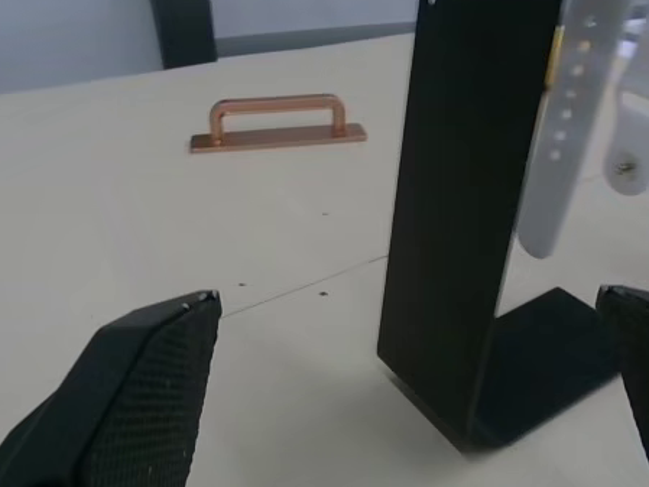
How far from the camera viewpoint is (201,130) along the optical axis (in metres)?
0.465

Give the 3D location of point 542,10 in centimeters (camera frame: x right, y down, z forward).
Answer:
(4.8, -5.2, 12.3)

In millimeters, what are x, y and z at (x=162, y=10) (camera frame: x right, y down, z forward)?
(-197, -284, 713)

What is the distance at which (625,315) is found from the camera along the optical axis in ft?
0.289

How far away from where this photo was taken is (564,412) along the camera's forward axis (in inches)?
8.44

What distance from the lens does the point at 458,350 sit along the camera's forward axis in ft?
0.599

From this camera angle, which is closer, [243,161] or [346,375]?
[346,375]

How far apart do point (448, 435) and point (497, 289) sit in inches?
3.04

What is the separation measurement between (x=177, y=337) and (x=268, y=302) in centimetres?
19.6

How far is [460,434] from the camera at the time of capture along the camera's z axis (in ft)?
0.647

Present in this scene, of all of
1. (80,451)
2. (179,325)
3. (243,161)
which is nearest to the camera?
(80,451)

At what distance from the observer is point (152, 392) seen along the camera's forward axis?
0.073 m

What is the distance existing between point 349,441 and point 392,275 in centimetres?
6.3

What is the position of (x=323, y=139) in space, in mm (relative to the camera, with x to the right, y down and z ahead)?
(-1, -79, 438)

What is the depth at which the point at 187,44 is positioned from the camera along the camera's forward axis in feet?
2.431

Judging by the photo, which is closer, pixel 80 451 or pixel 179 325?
pixel 80 451

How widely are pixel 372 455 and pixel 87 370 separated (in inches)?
5.97

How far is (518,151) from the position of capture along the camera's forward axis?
0.454 feet

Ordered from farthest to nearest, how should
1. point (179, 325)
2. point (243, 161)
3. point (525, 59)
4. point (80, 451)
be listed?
point (243, 161) > point (525, 59) > point (179, 325) > point (80, 451)

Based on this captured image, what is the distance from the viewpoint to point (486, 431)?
0.673ft

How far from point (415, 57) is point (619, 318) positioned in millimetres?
94

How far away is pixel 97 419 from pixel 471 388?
0.144 metres

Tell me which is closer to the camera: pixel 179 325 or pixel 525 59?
pixel 179 325
